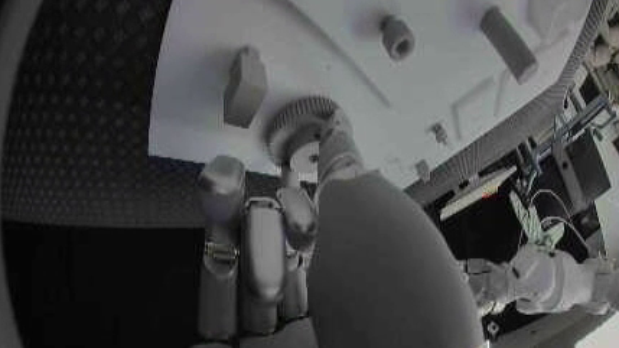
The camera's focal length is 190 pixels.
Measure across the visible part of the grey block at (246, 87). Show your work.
Physical span ~ 3.1 cm
Edge pixels: (237, 125), (256, 50)
Span in the image = sqrt((256 - 237)**2 + (125 - 50)**2) = 77 px
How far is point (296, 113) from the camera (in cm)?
11.2
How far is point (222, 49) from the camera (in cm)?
7.0
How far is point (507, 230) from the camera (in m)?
1.985
